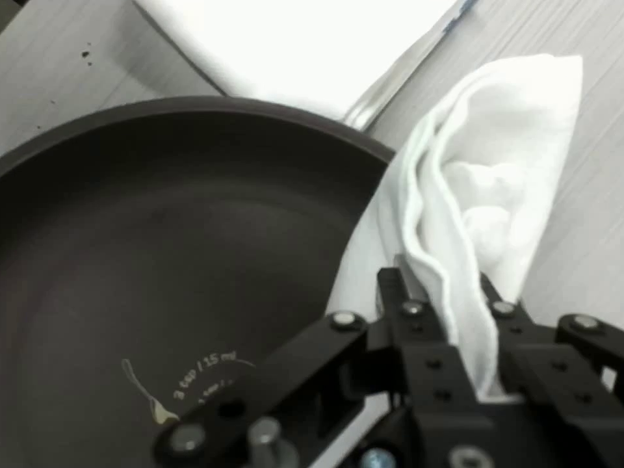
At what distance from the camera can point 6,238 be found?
246 mm

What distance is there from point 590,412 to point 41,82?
0.307 m

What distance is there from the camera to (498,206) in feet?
0.534

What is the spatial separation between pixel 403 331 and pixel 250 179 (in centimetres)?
15.7

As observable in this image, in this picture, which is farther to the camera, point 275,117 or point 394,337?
point 275,117

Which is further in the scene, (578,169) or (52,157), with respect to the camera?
(578,169)

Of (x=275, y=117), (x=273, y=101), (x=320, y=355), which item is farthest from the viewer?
(x=273, y=101)

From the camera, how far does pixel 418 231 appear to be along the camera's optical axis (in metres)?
0.148

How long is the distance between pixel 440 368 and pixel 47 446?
10.67 inches

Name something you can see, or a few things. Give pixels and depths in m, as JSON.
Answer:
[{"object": "towel", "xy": [489, 189], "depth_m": 0.161}]

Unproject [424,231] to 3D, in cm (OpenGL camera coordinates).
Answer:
(3.5, 0.1, -14.6)

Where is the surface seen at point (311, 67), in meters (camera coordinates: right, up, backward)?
(0.000, 0.089, -0.257)

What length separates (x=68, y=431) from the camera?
27.9 centimetres

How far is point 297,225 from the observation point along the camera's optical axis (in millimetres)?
270

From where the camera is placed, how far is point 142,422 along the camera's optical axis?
0.279m

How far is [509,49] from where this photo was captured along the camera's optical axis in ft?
0.879

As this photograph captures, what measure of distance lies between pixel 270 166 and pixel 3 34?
6.90 inches

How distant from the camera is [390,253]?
0.513 ft
